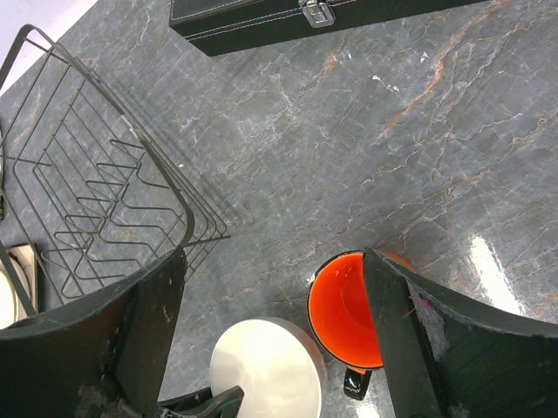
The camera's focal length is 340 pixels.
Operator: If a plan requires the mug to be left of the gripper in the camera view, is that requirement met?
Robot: no
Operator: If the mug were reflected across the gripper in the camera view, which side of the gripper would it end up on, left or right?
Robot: left
